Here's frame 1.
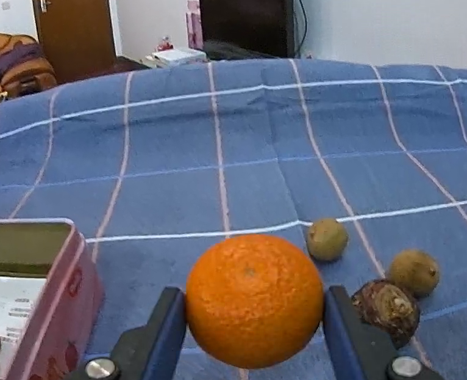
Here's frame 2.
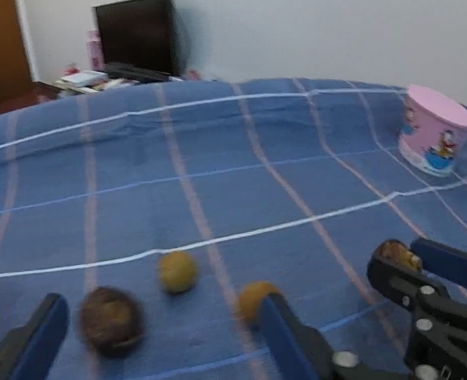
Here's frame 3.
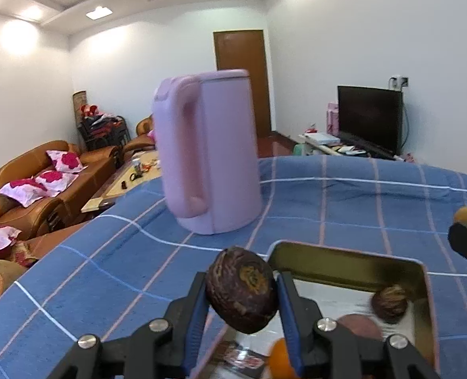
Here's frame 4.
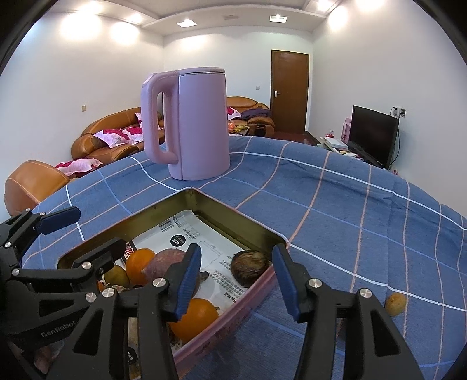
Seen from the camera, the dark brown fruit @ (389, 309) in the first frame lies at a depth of 15.8 centimetres.
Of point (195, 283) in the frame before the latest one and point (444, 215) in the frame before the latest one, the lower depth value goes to point (195, 283) in the frame before the latest one.
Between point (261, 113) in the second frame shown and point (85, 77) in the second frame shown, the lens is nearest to point (261, 113) in the second frame shown.
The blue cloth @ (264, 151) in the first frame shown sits 33.6 centimetres from the camera.
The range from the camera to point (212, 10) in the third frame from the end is 132.9 centimetres.
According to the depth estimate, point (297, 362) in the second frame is 7.8 centimetres from the camera.
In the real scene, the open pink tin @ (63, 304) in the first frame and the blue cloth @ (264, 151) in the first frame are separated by 22.7 centimetres, point to point.
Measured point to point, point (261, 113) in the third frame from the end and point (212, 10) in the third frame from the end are 125.8 centimetres apart.
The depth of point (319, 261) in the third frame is 21.6 centimetres.
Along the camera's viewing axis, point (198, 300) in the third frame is 9.0 centimetres out.
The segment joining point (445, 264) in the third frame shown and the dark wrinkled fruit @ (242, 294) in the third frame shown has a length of 28.0 centimetres.
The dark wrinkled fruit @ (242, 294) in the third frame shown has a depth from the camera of 9.5 centimetres.
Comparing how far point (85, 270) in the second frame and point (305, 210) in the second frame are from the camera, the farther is point (305, 210) in the second frame.
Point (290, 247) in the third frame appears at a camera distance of 22.4 centimetres.
